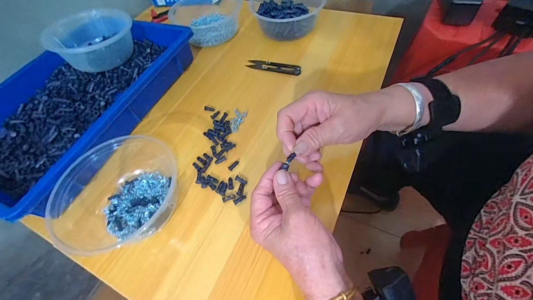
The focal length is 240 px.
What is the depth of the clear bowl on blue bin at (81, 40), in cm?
44.2
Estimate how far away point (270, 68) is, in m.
0.423
